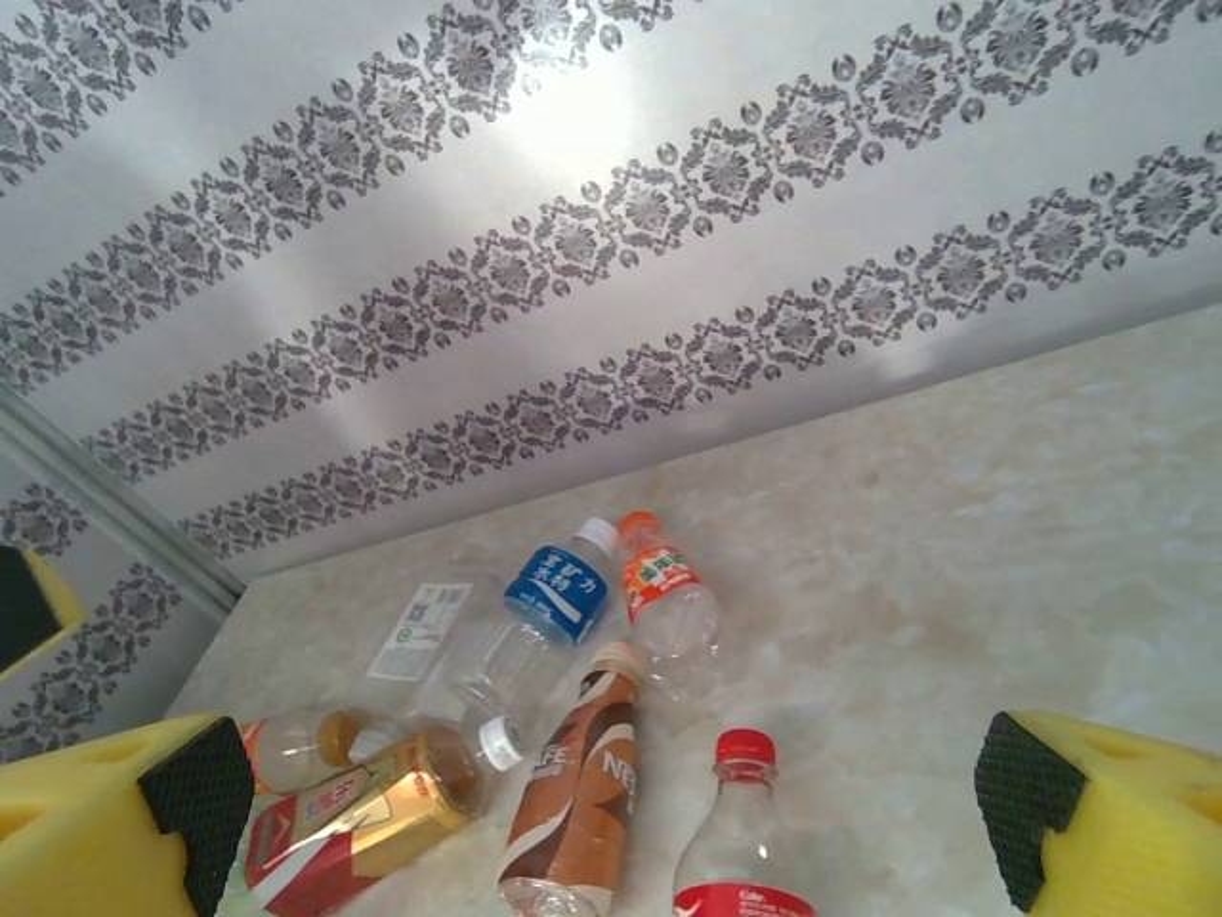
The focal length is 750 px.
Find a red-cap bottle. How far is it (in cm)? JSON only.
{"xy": [739, 868], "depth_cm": 31.5}
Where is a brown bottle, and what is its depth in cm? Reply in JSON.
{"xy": [562, 860], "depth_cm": 35.8}
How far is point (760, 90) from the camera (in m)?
0.462
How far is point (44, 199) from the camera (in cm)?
60.5
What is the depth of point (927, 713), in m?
0.382
